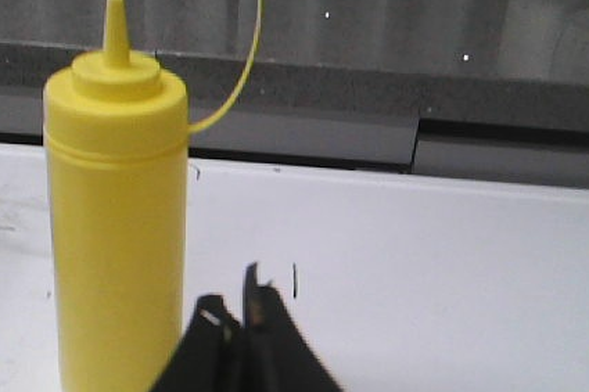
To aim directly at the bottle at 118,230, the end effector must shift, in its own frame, down.
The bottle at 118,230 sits 0.18 m from the gripper's fingertips.
